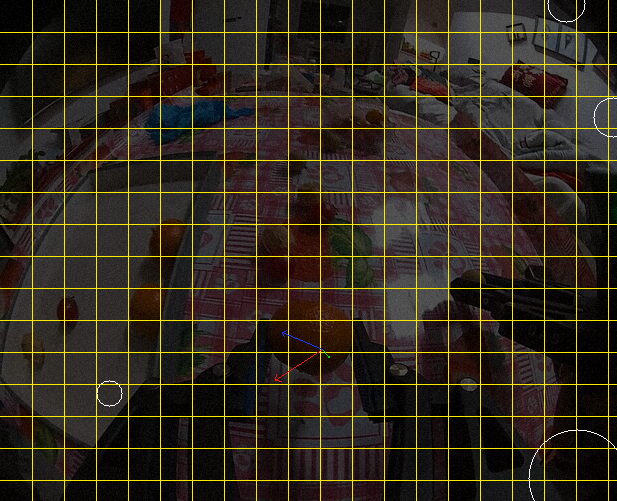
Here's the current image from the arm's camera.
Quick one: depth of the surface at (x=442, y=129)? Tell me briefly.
About 53.5 centimetres.

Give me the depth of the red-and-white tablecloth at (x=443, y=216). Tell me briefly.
I'd say 26.4 centimetres.

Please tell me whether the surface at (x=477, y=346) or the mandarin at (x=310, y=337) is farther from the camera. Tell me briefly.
The surface at (x=477, y=346), by depth.

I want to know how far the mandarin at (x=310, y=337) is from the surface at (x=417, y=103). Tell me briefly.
Somewhere around 207.3 centimetres.

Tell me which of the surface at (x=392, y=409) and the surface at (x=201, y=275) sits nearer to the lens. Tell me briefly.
the surface at (x=392, y=409)

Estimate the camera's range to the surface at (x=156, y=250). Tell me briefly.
Somewhere near 15.2 centimetres.

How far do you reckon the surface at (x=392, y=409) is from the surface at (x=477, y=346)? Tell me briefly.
Close to 15.3 centimetres.

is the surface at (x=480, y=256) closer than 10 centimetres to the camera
Nope.

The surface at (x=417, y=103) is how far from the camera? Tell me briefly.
About 145.1 centimetres.

